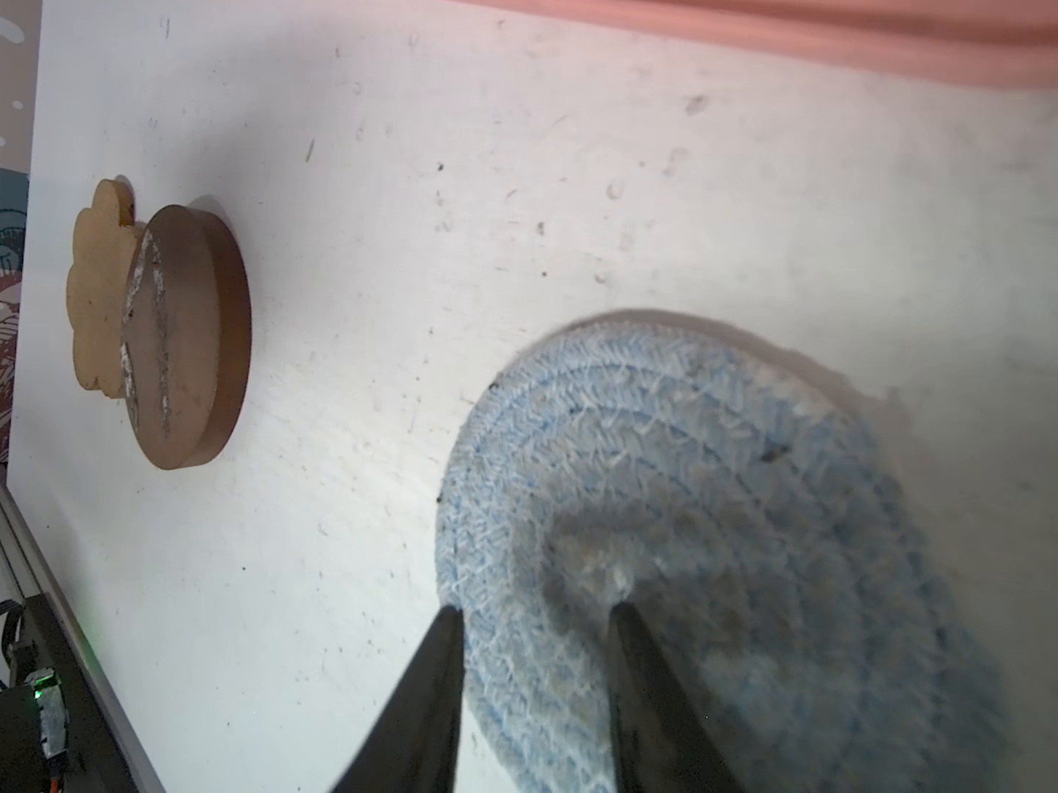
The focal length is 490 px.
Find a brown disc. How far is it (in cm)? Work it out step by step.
Pixel: (186, 321)
Opposite edges: (180, 467), (192, 210)
Size in the image = √((192 - 180)² + (467 - 210)²) = 257 px
Physical size ≈ 10.1 cm
Distance from the camera = focal length × physical size / size in the image = 490 × 10.1 / 257 = 19.3 cm
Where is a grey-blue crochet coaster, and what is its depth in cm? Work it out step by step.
Pixel: (657, 476)
Opposite edges: (436, 558), (922, 555)
Size in the image = √((922 - 436)² + (558 - 555)²) = 486 px
Physical size ≈ 9.8 cm
Distance from the camera = focal length × physical size / size in the image = 490 × 9.8 / 486 = 9.9 cm
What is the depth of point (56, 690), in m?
0.295
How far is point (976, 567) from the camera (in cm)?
7.2
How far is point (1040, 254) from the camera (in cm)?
6.9
